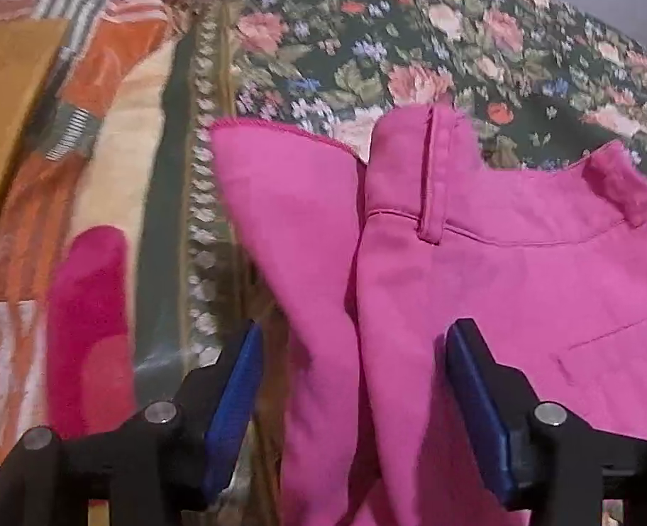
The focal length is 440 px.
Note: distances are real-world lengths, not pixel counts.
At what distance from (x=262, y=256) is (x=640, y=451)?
0.115 m

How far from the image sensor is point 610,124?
323mm

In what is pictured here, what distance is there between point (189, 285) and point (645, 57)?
2.099ft

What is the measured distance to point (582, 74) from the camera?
0.380m

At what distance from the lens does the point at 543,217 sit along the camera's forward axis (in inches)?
7.24

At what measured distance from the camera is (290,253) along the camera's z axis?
137 mm

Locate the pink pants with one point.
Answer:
(502,301)

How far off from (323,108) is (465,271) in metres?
0.204

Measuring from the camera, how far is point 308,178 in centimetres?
15.3

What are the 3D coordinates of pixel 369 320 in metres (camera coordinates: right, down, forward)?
(0.013, 0.016, 0.122)

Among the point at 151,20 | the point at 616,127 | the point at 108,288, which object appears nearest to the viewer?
the point at 108,288

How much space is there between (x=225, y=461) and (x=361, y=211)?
0.329 feet

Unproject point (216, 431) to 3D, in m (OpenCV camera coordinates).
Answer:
(-0.020, 0.032, 0.077)

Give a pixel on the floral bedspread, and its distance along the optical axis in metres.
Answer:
(494,32), 0.381 metres

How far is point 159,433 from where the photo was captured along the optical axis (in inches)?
2.82

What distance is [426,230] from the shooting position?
0.442 feet

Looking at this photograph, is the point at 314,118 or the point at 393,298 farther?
the point at 314,118

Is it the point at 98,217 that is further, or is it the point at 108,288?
the point at 98,217

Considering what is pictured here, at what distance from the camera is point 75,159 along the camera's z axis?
1.170 ft
